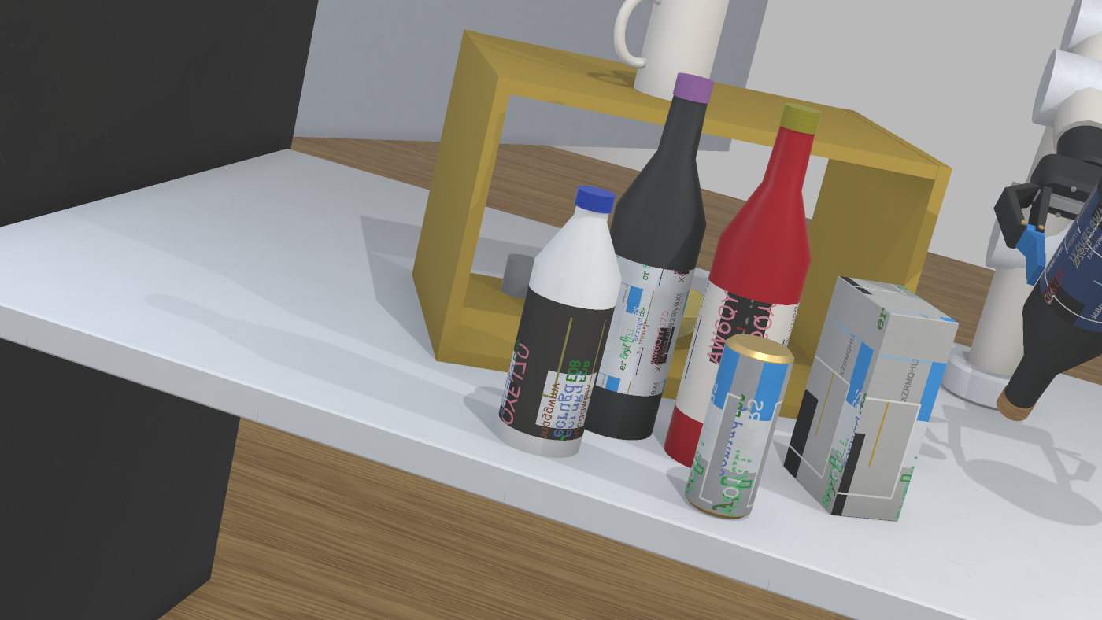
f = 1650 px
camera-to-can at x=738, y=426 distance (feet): 4.0
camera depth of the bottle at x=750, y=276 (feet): 4.2
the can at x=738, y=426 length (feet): 0.5
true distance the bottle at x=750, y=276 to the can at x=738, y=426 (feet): 0.4
